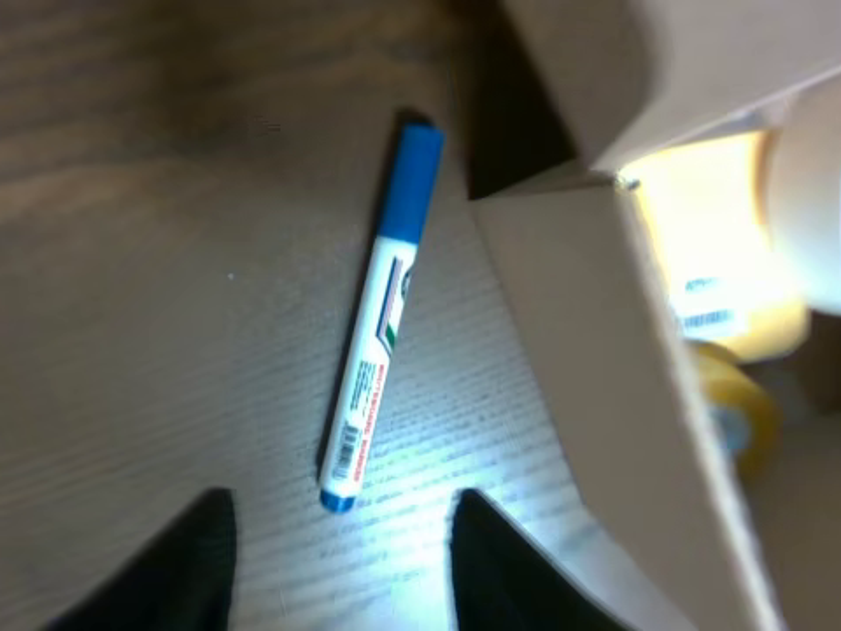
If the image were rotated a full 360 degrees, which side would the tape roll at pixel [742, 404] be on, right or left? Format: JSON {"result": "right"}
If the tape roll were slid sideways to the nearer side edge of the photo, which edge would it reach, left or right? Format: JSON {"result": "right"}
